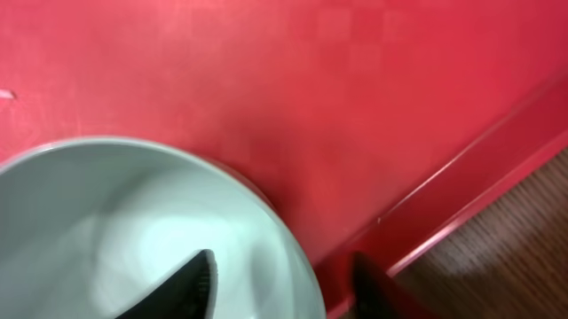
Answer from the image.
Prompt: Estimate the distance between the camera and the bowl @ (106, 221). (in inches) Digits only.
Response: 4.5

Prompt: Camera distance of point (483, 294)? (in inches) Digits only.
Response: 5.2

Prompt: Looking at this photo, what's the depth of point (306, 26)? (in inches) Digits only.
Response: 4.4

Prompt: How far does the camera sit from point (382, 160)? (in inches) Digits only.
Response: 4.8

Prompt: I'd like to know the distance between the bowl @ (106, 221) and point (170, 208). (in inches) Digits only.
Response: 1.0

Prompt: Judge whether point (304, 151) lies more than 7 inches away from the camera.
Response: no

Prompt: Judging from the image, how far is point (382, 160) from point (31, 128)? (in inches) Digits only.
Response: 6.0

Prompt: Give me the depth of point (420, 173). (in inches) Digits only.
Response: 4.8

